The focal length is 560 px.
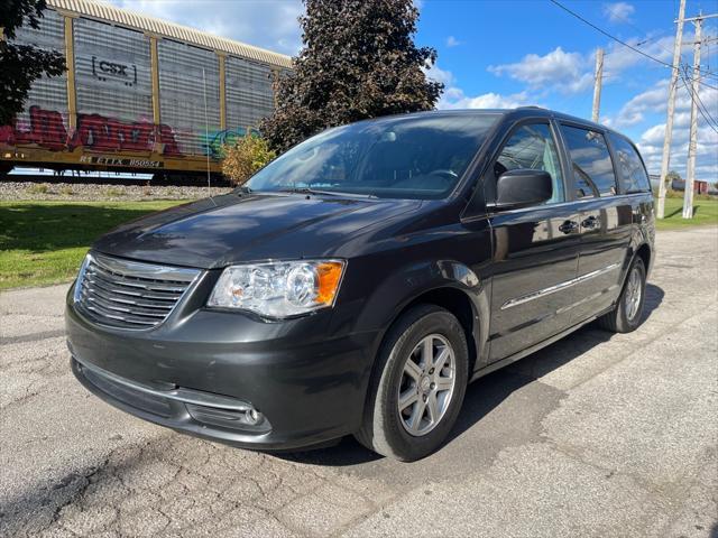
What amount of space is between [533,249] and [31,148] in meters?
20.8

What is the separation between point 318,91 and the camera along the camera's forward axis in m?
11.3

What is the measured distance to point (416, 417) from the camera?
2773 mm

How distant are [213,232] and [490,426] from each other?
1.92 meters

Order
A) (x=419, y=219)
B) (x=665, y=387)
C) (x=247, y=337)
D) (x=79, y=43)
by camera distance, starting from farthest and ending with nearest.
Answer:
(x=79, y=43) > (x=665, y=387) > (x=419, y=219) > (x=247, y=337)

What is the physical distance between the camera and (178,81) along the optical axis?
24.5m

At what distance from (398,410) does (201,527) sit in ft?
3.18

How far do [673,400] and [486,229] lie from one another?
1920 mm

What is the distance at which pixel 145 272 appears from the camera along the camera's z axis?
2.48 m

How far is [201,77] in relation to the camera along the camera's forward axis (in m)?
25.3

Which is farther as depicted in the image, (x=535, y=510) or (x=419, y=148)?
(x=419, y=148)

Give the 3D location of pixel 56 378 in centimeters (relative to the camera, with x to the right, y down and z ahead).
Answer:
(-207, 75, 385)

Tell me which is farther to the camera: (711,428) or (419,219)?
(711,428)

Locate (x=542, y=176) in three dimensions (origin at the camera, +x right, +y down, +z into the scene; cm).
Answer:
(103, -52, 316)

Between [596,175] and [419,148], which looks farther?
[596,175]

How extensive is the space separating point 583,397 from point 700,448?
777 mm

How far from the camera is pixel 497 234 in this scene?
3152mm

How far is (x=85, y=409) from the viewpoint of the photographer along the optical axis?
337 centimetres

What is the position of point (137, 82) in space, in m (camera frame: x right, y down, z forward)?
(-9.02, -7.60, 22.88)

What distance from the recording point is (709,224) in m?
24.4

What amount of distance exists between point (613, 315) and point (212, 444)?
387cm

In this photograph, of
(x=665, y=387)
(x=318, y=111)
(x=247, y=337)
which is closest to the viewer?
(x=247, y=337)

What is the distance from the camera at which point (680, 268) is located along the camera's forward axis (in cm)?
1014
